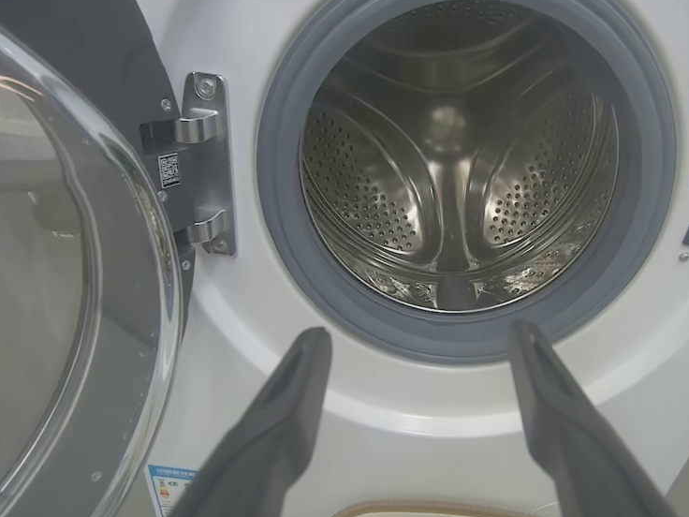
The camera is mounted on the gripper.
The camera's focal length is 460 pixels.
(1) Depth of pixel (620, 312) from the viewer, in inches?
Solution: The depth is 14.8 inches.
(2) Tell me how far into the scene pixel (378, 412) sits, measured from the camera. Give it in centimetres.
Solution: That's 45.3 centimetres.
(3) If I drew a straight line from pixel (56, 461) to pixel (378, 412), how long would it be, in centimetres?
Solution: Looks like 26.0 centimetres.
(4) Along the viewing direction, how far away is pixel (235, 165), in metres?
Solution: I'd say 0.361 metres.
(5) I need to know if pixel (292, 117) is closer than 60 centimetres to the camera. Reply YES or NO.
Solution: YES.
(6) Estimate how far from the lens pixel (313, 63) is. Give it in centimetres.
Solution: It's roughly 31.9 centimetres from the lens.
